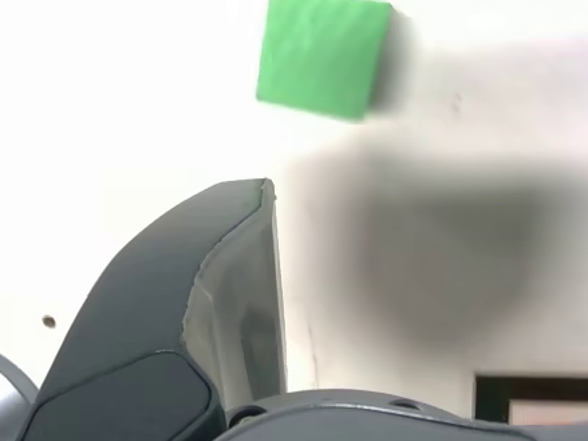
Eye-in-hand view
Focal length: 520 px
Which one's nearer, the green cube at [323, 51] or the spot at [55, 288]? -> green cube at [323, 51]
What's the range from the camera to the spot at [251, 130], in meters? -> 0.231
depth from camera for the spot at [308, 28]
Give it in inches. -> 6.8
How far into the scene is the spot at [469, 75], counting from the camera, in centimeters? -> 20.9
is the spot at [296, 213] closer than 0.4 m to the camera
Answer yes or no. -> yes
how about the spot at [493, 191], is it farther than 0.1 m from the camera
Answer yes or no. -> yes
